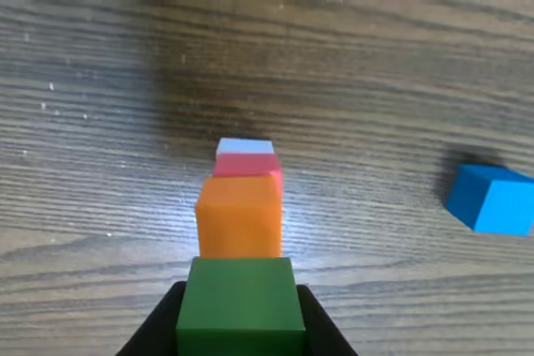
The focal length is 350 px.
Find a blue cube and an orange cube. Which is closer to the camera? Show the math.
Blue cube: pixel (495, 198), depth ≈ 15.7 cm
Orange cube: pixel (239, 218), depth ≈ 10.6 cm
Depths: 10.6 < 15.7
Answer: orange cube
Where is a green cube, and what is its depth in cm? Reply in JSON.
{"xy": [240, 306], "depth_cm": 8.0}
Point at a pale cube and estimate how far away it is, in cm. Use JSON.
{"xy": [246, 147], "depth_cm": 16.1}
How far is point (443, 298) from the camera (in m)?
0.208
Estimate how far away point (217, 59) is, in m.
0.163
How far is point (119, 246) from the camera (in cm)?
19.9
